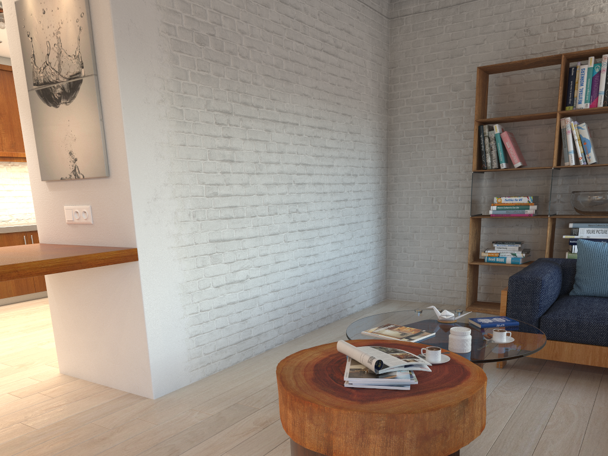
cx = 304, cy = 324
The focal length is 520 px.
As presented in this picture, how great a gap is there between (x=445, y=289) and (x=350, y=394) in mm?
3758

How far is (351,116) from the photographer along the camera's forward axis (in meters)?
4.73

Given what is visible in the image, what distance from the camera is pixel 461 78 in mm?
4878

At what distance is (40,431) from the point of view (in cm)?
276

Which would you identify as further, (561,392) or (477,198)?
(477,198)

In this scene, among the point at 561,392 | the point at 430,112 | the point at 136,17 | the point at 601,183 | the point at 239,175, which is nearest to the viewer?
the point at 136,17

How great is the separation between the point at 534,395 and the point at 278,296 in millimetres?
1989

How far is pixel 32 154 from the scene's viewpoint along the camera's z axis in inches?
129

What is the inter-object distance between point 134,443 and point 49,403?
895 millimetres

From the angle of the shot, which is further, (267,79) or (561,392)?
(267,79)

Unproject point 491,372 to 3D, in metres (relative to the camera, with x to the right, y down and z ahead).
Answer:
(1.24, 0.32, 3.42)

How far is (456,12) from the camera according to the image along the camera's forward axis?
4.78m

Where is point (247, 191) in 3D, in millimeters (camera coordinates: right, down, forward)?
(-396, -938, 3650)

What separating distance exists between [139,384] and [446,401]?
6.65 ft

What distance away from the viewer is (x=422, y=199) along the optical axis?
5.34m

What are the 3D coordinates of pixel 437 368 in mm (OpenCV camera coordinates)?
(569, 187, 2209)

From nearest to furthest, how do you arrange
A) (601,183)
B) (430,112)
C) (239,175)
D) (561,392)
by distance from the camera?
(561,392) → (239,175) → (601,183) → (430,112)

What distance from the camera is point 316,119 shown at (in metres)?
4.26

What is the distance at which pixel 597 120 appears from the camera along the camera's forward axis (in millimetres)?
4361

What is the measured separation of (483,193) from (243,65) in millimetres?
2673

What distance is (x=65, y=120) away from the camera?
2.98m

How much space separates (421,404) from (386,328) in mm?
1155
